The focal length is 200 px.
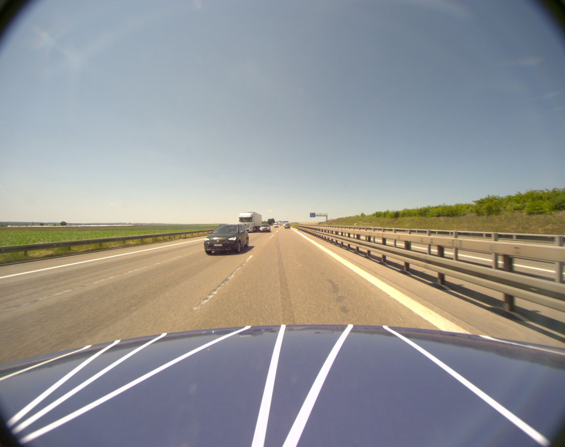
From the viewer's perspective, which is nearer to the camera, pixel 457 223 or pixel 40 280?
pixel 40 280

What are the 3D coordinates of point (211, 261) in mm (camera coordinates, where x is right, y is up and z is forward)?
(-3353, -1662, 9234)

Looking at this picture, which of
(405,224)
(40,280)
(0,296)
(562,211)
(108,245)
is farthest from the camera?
(405,224)

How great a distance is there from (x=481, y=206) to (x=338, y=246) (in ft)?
114

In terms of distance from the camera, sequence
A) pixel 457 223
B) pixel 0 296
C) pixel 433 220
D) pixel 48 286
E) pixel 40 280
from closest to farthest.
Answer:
1. pixel 0 296
2. pixel 48 286
3. pixel 40 280
4. pixel 457 223
5. pixel 433 220

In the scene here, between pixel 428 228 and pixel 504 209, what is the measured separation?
10.5 meters

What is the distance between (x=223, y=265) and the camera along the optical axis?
8.17m

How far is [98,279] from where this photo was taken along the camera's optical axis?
6.49 m

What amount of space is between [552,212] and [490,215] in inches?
249

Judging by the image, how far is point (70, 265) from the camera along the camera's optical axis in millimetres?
9234

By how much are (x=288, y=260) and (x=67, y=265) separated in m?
10.2

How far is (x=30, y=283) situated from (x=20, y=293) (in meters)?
1.41

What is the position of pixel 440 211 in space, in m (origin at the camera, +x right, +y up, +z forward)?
(32.86, 2.89, 41.46)

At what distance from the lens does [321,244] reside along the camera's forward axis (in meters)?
14.8

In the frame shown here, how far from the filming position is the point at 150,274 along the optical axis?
23.2ft

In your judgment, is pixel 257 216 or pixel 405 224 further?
pixel 405 224

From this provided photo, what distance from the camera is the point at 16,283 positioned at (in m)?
6.31

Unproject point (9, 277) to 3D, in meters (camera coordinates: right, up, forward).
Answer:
(-9.96, -1.88, 7.22)

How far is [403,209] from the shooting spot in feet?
201

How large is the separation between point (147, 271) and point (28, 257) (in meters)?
8.06

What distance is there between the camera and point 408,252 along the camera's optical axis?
9.86 meters

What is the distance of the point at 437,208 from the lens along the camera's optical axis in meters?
45.7

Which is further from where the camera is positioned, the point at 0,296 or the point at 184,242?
the point at 184,242
